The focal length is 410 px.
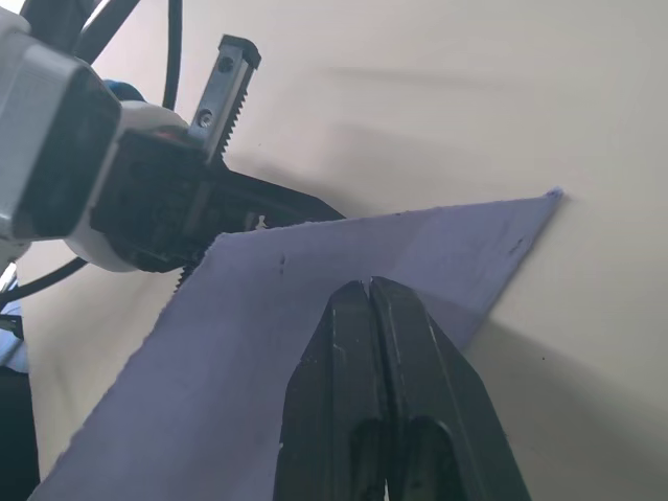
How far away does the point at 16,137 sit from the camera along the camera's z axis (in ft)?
0.280

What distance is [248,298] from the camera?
0.330ft

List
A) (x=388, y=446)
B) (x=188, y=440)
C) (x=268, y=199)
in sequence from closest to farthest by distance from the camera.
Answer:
(x=388, y=446) < (x=188, y=440) < (x=268, y=199)

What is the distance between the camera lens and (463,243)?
0.102 m

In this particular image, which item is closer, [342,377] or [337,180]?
[342,377]

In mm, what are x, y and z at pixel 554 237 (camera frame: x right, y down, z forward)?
(55, -3, 102)

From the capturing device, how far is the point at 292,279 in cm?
10.1

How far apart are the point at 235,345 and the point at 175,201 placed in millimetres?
65

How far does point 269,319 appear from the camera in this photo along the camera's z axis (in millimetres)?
99

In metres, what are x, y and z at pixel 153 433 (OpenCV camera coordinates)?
(-0.041, 0.041, 0.092)

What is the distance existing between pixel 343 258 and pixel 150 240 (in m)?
0.069

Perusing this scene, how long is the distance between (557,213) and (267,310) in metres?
0.077

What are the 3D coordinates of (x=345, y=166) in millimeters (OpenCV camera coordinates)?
(4, -33, 161)

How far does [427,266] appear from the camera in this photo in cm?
10.1

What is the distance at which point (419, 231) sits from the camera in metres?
0.103

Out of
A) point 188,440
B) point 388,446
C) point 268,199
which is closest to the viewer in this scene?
point 388,446

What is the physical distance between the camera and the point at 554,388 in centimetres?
8.9

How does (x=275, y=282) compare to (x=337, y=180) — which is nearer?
(x=275, y=282)

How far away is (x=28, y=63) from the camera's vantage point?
0.282 ft

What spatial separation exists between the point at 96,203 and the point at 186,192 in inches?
1.09

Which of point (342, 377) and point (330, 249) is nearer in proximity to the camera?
point (342, 377)

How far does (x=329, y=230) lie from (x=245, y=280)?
0.082ft

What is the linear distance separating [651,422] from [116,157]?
0.158 m
